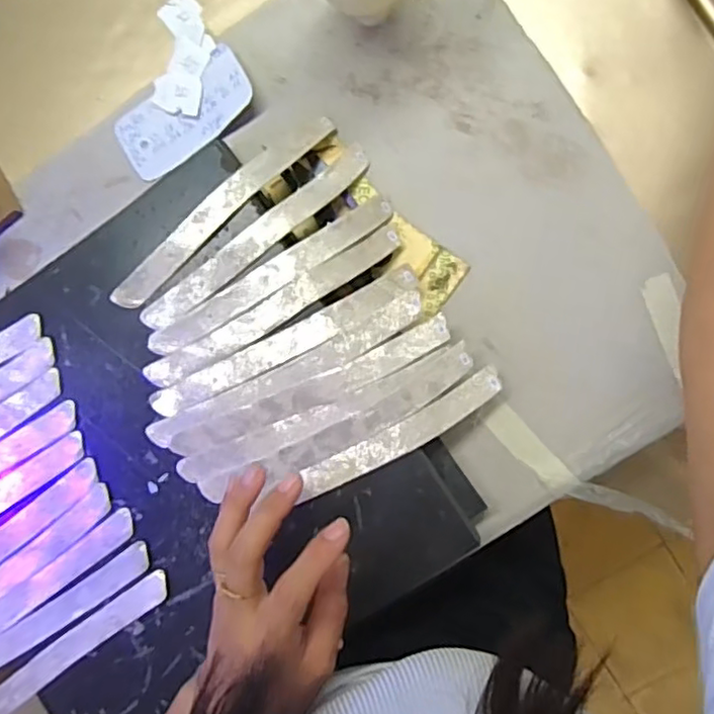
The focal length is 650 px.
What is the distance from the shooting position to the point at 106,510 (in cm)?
41.6

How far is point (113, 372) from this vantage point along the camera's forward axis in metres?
0.419

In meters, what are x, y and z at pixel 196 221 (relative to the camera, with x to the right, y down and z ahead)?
(-0.101, -0.085, 0.409)

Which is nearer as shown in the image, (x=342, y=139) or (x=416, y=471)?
(x=416, y=471)

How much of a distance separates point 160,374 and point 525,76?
0.311 meters

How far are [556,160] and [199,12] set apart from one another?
270 millimetres

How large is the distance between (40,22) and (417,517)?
1.458 ft

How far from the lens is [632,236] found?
423 mm

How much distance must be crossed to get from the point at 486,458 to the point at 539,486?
0.039 m

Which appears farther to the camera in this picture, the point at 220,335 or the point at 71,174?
the point at 71,174

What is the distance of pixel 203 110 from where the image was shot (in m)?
0.456

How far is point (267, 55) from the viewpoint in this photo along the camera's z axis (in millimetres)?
457

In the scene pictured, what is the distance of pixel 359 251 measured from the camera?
0.423 m

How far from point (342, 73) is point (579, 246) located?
20.1cm

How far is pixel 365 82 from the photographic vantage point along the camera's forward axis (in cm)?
45.1

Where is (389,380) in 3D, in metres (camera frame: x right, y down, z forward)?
(0.020, 0.015, 0.403)

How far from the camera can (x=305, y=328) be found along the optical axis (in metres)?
0.405

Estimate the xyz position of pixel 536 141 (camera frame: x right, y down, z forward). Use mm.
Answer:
(119, -144, 438)

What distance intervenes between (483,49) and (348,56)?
0.301 ft

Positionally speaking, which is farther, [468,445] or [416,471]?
[468,445]

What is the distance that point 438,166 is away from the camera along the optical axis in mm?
448
